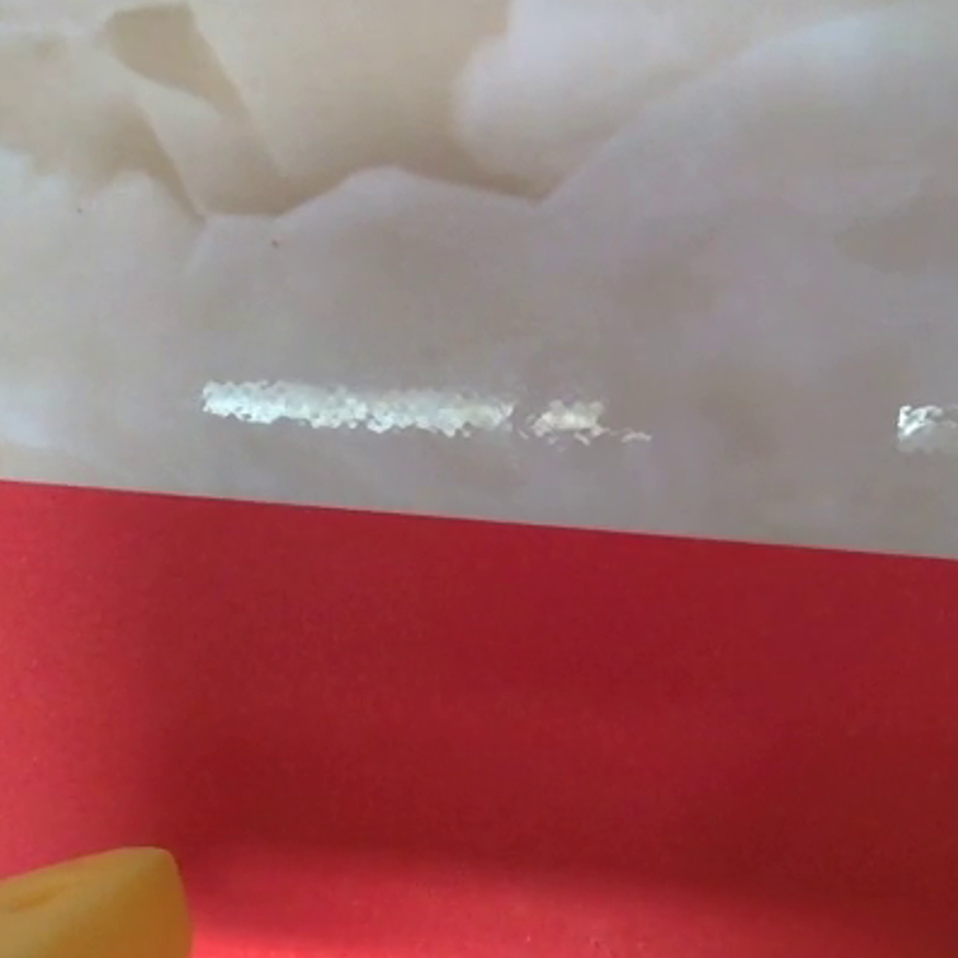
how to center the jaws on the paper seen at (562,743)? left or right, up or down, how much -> left: 0.2 in / up: 0.4 in
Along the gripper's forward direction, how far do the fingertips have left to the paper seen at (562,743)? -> 0.4 in
